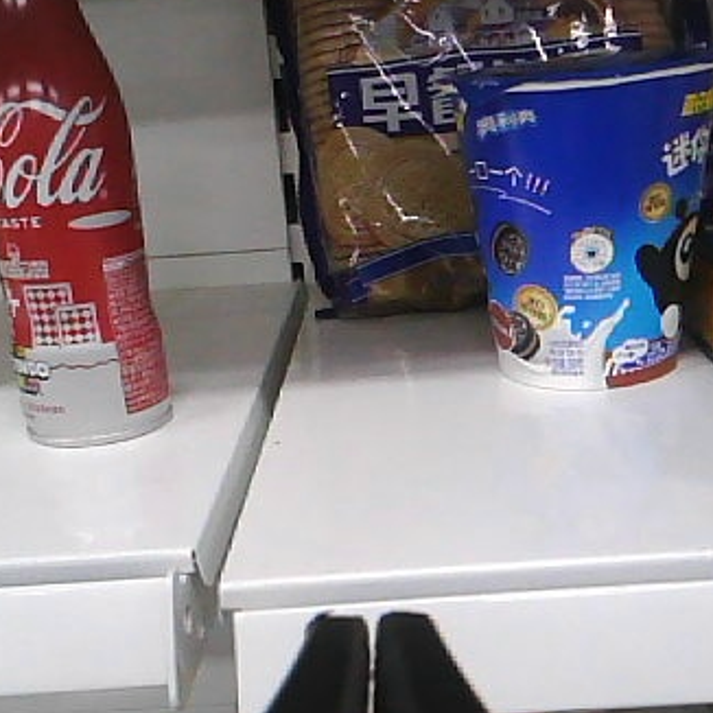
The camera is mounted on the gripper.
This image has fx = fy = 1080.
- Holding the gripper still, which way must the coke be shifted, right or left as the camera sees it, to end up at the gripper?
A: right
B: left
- A
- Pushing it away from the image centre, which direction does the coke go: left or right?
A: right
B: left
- B
